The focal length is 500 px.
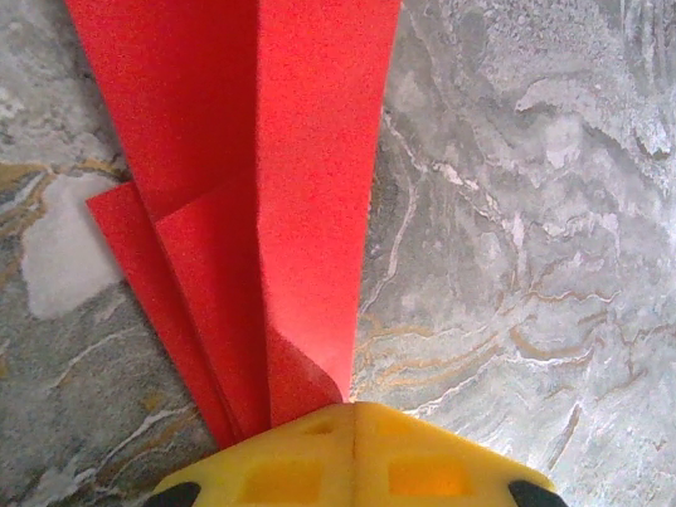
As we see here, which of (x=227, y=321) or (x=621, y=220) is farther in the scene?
(x=621, y=220)

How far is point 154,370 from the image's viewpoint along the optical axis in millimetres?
73

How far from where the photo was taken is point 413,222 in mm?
108

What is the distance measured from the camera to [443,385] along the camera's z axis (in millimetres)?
116

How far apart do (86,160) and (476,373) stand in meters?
0.100

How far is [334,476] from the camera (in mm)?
65

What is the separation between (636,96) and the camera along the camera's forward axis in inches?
7.18

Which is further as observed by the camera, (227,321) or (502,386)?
(502,386)

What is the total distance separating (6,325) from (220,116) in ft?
0.130

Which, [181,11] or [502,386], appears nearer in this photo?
[181,11]

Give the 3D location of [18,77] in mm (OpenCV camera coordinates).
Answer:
(-40, -22, 61)

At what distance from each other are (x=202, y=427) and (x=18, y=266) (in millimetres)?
36

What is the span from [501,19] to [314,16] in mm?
67

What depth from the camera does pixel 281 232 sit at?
0.266ft

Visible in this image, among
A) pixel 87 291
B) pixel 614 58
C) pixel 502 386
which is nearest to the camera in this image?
pixel 87 291

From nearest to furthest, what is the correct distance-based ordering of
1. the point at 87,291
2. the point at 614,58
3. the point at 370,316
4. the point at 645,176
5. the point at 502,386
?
the point at 87,291
the point at 370,316
the point at 502,386
the point at 614,58
the point at 645,176

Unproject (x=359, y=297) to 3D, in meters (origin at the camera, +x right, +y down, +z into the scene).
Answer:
(0.004, 0.009, 0.098)

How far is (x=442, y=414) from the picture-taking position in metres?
0.116

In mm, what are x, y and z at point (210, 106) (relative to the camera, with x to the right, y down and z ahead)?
(-19, -22, 73)

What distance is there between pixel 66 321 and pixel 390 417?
5.1cm

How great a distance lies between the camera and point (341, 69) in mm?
87

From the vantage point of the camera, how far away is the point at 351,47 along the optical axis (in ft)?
0.289

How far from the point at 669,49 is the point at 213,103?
21.4 cm
